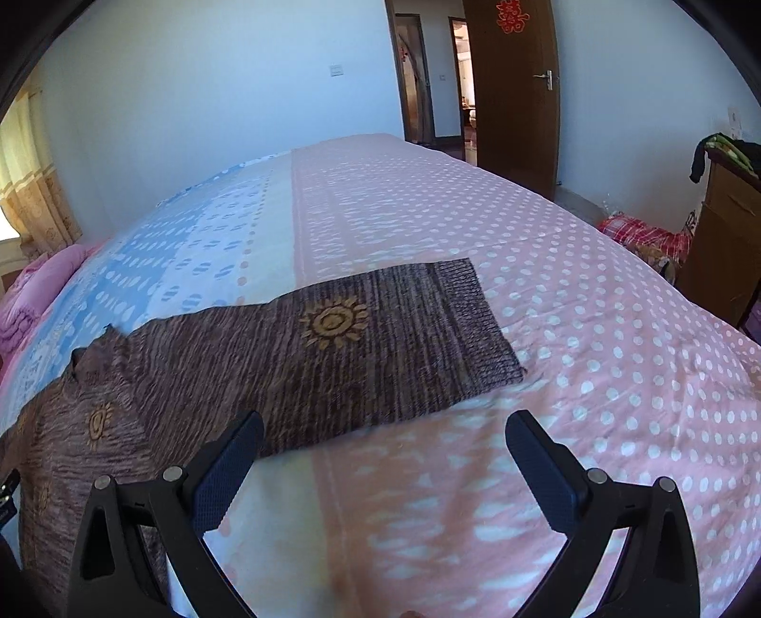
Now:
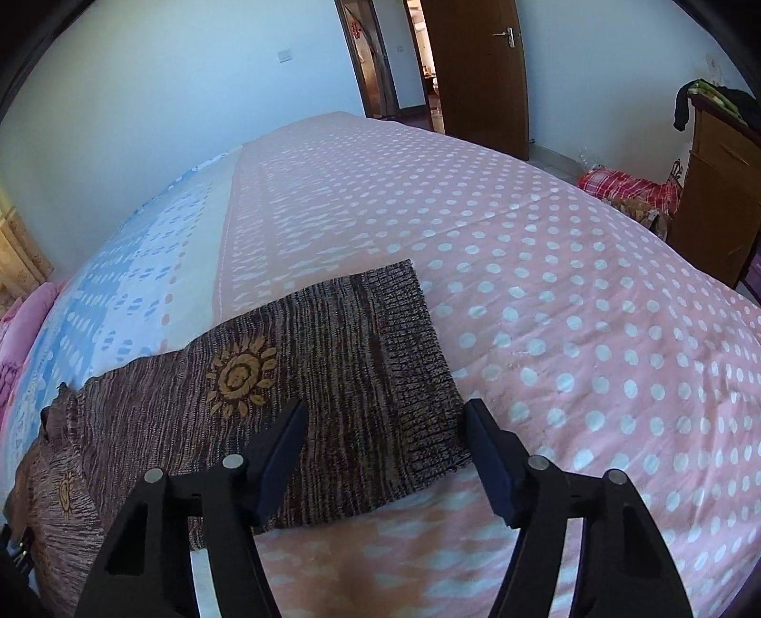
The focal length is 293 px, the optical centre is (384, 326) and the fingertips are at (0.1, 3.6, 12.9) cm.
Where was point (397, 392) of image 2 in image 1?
[465, 334]
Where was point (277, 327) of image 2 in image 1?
[366, 291]
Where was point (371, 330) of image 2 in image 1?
[443, 298]
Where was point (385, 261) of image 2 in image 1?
[450, 257]
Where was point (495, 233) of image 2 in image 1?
[527, 250]
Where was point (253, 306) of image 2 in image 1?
[342, 276]
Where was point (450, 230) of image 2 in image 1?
[495, 244]
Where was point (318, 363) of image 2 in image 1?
[404, 316]
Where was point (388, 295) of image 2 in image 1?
[454, 279]
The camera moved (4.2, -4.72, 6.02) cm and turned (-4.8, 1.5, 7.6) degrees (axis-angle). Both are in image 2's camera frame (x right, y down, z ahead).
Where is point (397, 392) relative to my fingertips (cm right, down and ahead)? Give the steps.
Same point in image 1: (465, 334)
Lens distortion: small
Corrected for the turn = (465, 334) rotated by (4.8, -1.5, -7.6) degrees = (456, 299)
Shift in y = 299 - 392 = -93 px
Pixels from centre = 299 - 326 = -27 px
Depth = (focal length * move down - pixels from centre * move ahead) / shift = (293 * (-4.72) - (-27) * 6.02) / (-93) = (-1382.96 - (-162.54)) / (-93) = -1220.42 / (-93) = 13.1 cm
Right of the camera = (x - centre x) * depth / focal length = (397 - 384) * 13.1 / 293 = 0.6 cm
Down from the camera = (y - centre y) * depth / focal length = (392 - 326) * 13.1 / 293 = 3.0 cm
From the fingertips = (right, down, depth) - fingertips = (0.6, 3.0, 13.1) - (0.1, 3.6, 12.9) = (0.5, -0.6, 0.2) cm
Is that point where the fingertips would close? yes
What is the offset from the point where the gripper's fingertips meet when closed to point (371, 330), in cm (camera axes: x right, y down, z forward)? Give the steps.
Same point in image 1: (443, 298)
Lens distortion: small
Corrected for the turn = (443, 298) rotated by (4.8, -1.5, -7.6) degrees = (430, 266)
Shift in y = 266 - 330 = -64 px
Pixels from centre = 266 - 326 = -60 px
Depth = (focal length * move down - pixels from centre * move ahead) / shift = (293 * (-4.72) - (-60) * 6.02) / (-64) = (-1382.96 - (-361.2)) / (-64) = -1021.76 / (-64) = 16.0 cm
Right of the camera = (x - centre x) * depth / focal length = (371 - 384) * 16.0 / 293 = -0.7 cm
Down from the camera = (y - centre y) * depth / focal length = (330 - 326) * 16.0 / 293 = 0.2 cm
From the fingertips = (right, down, depth) - fingertips = (-0.7, 0.2, 16.0) - (0.1, 3.6, 12.9) = (-0.8, -3.4, 3.1) cm
Is that point where the fingertips would close? no
